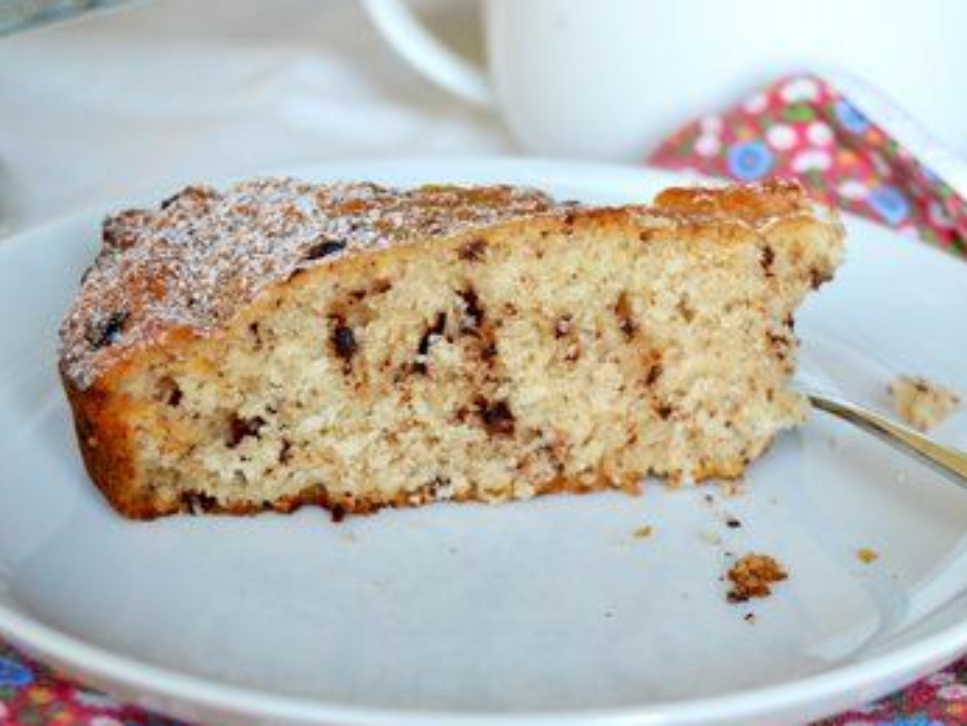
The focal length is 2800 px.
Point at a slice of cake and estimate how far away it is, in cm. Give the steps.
Pixel: (431, 342)
Edges: (62, 369), (834, 269)
Span in pixels = √((834 - 62)² + (369 - 269)²) = 778 px
True span ≈ 11.0 cm
Distance from the camera = focal length × true span / span in pixels = 2800 × 11.0 / 778 = 39.6 cm
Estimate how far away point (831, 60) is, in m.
0.485
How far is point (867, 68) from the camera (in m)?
0.488
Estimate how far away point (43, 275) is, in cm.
42.6
